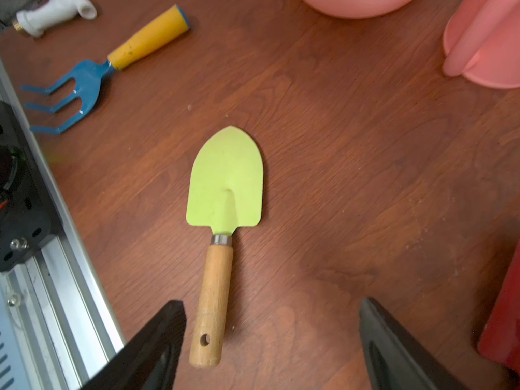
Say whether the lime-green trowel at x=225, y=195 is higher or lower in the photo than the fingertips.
higher
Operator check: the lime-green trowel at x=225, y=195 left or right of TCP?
left
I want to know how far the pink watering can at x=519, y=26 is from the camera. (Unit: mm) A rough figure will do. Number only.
161
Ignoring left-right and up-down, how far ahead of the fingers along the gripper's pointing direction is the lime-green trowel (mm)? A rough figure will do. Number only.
127
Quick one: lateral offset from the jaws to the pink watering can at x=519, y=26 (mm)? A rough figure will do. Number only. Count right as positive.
172
